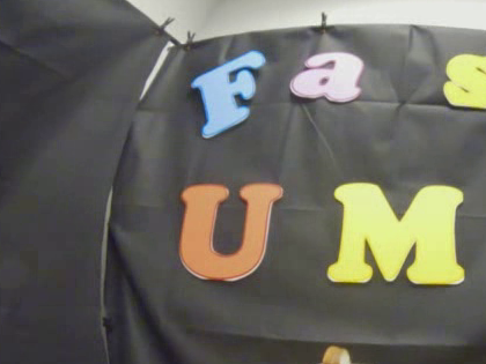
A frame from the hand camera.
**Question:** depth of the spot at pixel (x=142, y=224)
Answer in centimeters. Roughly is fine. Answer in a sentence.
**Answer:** From the lens, the spot at pixel (x=142, y=224) is about 119 centimeters away.

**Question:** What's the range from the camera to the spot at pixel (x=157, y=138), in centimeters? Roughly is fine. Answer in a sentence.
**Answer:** From the viewpoint of this photo, the spot at pixel (x=157, y=138) is 133 centimeters away.

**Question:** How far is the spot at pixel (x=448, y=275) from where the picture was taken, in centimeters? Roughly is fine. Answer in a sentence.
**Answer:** From where the picture was taken, the spot at pixel (x=448, y=275) is about 78 centimeters away.

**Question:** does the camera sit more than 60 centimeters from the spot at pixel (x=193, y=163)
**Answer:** Yes.

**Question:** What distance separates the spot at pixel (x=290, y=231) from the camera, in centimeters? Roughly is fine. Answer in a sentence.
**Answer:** The spot at pixel (x=290, y=231) is at a depth of 100 centimeters.

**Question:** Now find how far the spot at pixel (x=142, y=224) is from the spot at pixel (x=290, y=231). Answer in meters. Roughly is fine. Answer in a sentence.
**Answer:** The distance of the spot at pixel (x=290, y=231) from the spot at pixel (x=142, y=224) is about 0.50 meters.

